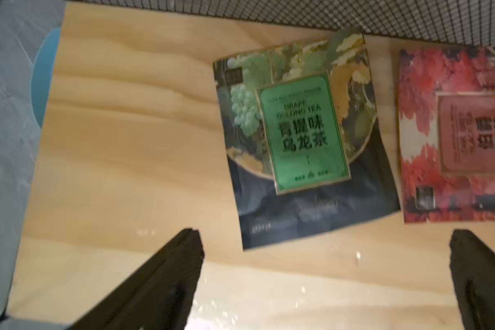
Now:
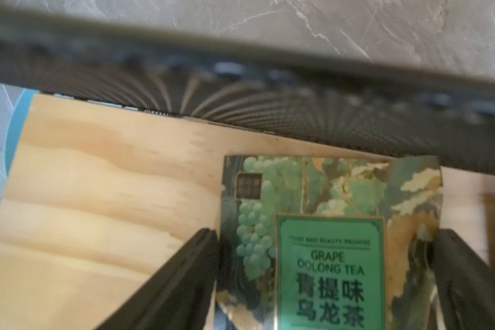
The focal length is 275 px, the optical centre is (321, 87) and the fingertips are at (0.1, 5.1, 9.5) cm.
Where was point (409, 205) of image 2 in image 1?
[343, 58]
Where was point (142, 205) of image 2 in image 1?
[154, 73]
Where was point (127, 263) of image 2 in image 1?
[148, 112]
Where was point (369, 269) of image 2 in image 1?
[323, 105]
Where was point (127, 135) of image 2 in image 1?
[137, 26]
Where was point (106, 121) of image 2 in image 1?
[121, 17]
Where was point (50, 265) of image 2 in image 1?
[93, 116]
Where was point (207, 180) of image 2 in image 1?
[203, 52]
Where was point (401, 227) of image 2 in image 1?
[339, 74]
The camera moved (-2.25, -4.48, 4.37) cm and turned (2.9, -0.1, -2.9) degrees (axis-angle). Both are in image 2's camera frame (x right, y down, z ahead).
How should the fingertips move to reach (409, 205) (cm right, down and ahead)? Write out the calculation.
Match in image 1: (343, 58)
Lens distortion: small
Without the rotation = (343, 58) rotated by (-2.9, 0.1, 2.9) degrees = (344, 73)
Disparity in y = 73 - 205 = -132 px
Pixels from centre = 73 - 87 = -14 px
Depth = (focal length × move down - pixels from centre × move ahead) / disparity = (275 × (-4.48) - (-14) × 4.37) / (-132) = (-1232 - (-61.18)) / (-132) = -1170.82 / (-132) = 8.9 cm
Right of the camera ≈ 2.9 cm
Down from the camera ≈ 3.5 cm
Offset = (right, down, depth) - fingertips = (2.9, 3.5, 8.9) - (0.1, 5.1, 9.5) = (2.8, -1.6, -0.6) cm
Would the fingertips close on that exact spot? maybe
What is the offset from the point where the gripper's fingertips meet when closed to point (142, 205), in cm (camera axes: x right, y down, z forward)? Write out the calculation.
Match in image 1: (154, 73)
Lens distortion: small
Without the rotation = (154, 73) rotated by (-2.9, 0.1, 2.9) degrees = (156, 79)
Disparity in y = 79 - 205 = -126 px
Pixels from centre = 79 - 87 = -8 px
Depth = (focal length × move down - pixels from centre × move ahead) / disparity = (275 × (-4.48) - (-8) × 4.37) / (-126) = (-1232 - (-34.96)) / (-126) = -1197.04 / (-126) = 9.5 cm
Right of the camera ≈ -6.2 cm
Down from the camera ≈ 3.8 cm
Offset = (right, down, depth) - fingertips = (-6.2, 3.8, 9.5) - (0.1, 5.1, 9.5) = (-6.3, -1.3, 0.0) cm
Would the fingertips close on that exact spot? no
